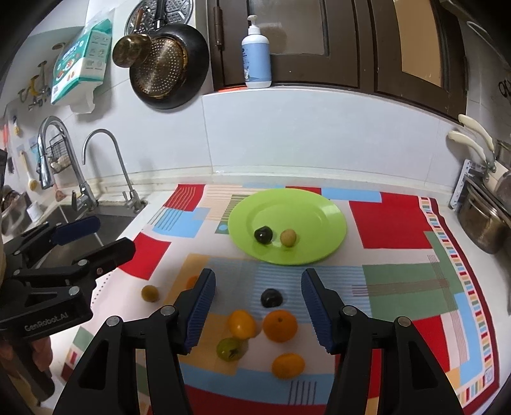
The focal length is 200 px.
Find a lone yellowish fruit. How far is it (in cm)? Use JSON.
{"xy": [150, 293], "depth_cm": 24.0}
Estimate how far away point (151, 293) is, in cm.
24.1
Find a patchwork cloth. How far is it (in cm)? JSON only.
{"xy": [399, 223], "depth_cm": 34.8}
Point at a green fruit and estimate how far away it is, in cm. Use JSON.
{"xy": [230, 349], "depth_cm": 17.7}
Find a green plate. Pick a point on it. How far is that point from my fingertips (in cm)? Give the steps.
Where the fingertips would meet: pixel (260, 273), depth ≈ 12.9 cm
Green plate: pixel (319, 204), depth ≈ 39.4 cm
Forward = object depth - fingertip depth = 39.4 - 12.9 = 26.5 cm
Right of the fingertips ≈ 12.7 cm
Down from the fingertips ≈ -6.7 cm
Straight-line distance = sqrt(forward^2 + right^2 + down^2) = sqrt(26.5^2 + 12.7^2 + (-6.7)^2) = 30.1 cm
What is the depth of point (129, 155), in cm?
49.2
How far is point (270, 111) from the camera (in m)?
0.375
